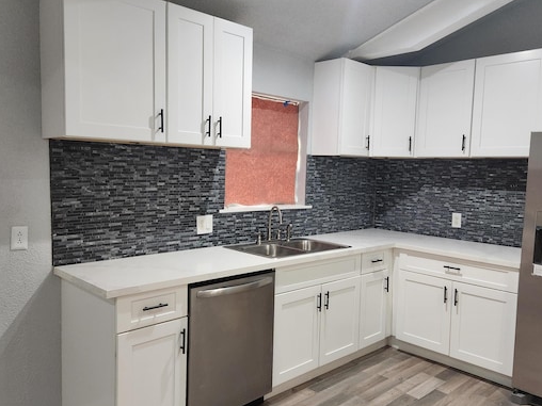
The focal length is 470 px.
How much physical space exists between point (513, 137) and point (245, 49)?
1.90 m

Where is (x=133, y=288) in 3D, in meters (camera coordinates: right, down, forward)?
(-0.60, 0.38, 2.11)

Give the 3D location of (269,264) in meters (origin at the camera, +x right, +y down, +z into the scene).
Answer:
(-0.01, 0.35, 2.67)

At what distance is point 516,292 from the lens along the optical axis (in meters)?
2.91

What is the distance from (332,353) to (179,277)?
1398 mm

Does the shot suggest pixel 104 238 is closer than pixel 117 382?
No

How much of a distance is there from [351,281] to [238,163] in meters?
1.15

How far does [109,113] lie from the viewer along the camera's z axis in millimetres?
2262

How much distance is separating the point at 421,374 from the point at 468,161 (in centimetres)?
171

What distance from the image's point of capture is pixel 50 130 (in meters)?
2.31

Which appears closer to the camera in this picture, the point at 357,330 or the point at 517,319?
the point at 517,319

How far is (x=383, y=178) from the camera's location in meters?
4.34

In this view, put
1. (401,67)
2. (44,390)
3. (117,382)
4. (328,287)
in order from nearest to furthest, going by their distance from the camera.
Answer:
1. (117,382)
2. (44,390)
3. (328,287)
4. (401,67)

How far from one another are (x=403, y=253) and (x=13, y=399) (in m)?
2.61

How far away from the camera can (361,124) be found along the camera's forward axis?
3670 mm

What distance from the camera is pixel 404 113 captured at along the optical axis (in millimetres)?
3727

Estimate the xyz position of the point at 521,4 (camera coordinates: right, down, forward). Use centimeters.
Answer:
(186, -148, 345)

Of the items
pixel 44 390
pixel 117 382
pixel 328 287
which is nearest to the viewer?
pixel 117 382

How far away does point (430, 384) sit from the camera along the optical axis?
3.08m

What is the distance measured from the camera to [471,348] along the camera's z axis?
3158mm

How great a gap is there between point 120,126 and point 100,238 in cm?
67

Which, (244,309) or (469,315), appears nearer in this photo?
(244,309)

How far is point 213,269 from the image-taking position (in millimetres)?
2474
